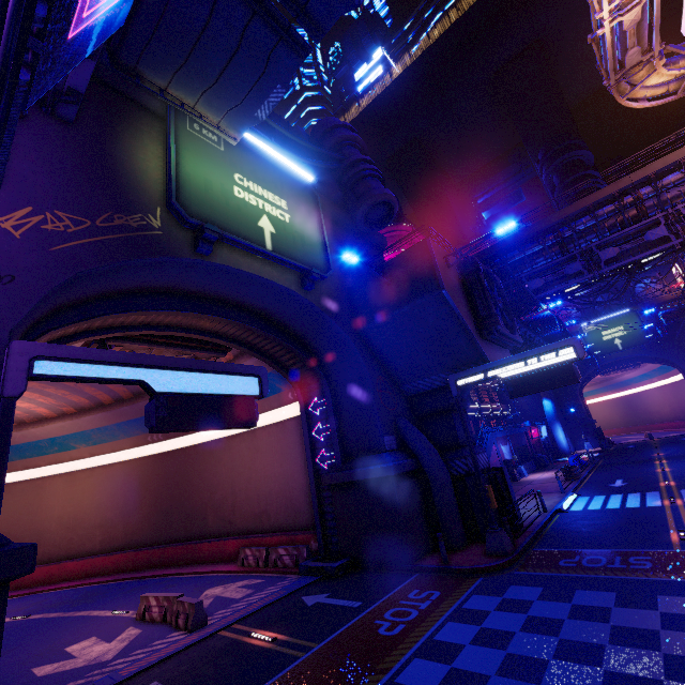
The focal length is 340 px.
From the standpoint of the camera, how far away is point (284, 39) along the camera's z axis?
9625 millimetres

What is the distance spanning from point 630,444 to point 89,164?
64.9 metres

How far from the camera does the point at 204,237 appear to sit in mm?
11758

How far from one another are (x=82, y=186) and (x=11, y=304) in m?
4.19

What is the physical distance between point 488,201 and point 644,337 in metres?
43.5

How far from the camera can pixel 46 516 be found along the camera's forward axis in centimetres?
2675

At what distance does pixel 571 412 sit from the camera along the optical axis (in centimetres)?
5444

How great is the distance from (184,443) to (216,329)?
14116mm

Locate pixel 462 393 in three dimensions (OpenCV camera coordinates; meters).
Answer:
(6.61, 2.79, 18.80)

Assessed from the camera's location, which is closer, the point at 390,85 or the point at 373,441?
the point at 373,441

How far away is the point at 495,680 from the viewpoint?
6.79 metres

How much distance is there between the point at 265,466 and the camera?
71.6ft

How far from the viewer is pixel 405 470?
50.8ft

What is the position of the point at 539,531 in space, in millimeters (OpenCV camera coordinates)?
(9054, 8661, 15703)

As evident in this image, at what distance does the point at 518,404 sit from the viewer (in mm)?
57281

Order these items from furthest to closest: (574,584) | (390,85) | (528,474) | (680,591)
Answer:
(390,85) > (528,474) > (574,584) > (680,591)

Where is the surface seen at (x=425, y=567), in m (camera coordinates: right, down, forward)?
(3.26, 8.86, 13.47)

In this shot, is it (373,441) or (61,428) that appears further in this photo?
(61,428)

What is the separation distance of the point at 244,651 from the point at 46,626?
12648 mm

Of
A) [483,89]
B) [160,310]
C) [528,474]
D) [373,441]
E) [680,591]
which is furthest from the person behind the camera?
[483,89]

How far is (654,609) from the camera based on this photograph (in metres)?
8.16

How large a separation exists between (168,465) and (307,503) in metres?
12.8

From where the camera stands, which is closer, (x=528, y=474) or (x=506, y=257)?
(x=506, y=257)
